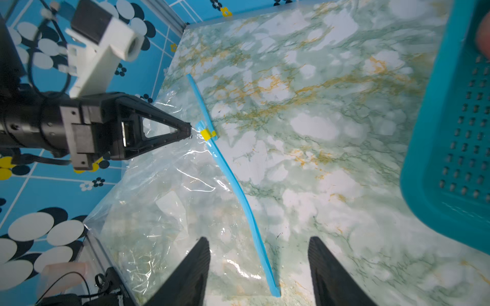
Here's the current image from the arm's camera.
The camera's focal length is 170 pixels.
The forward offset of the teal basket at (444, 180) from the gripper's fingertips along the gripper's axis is 10.3 centimetres.
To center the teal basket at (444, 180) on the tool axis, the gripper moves 22.1 centimetres to the right and 3.1 centimetres down.
